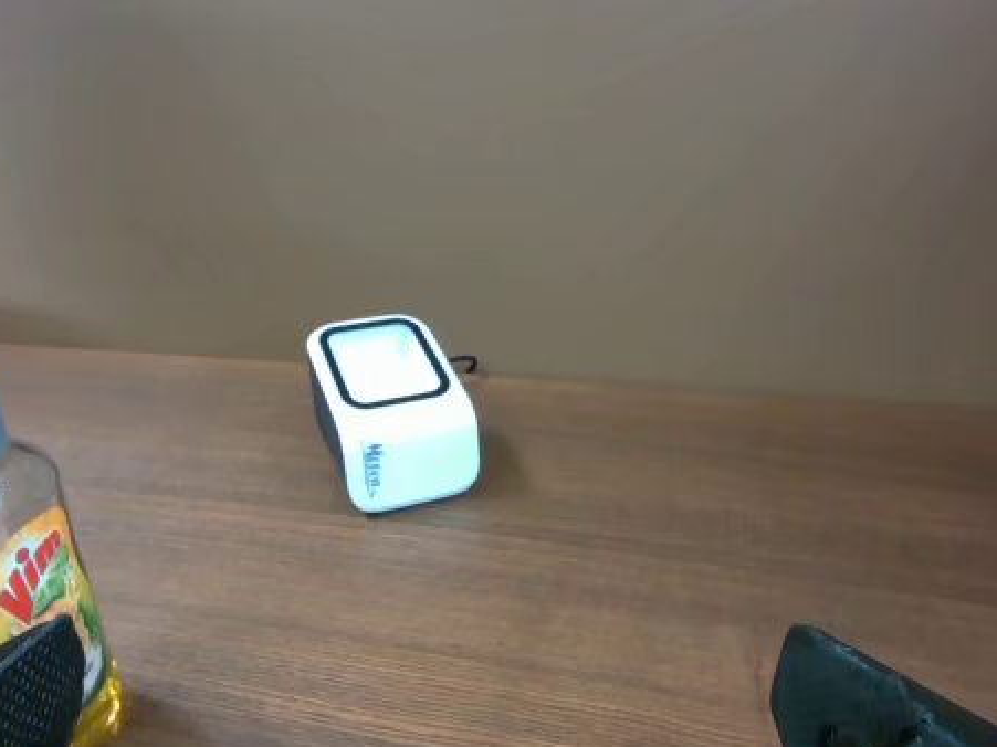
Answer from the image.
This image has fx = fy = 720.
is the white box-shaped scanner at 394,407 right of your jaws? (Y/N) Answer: N
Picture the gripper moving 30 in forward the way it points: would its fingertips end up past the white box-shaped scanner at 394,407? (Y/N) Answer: Y
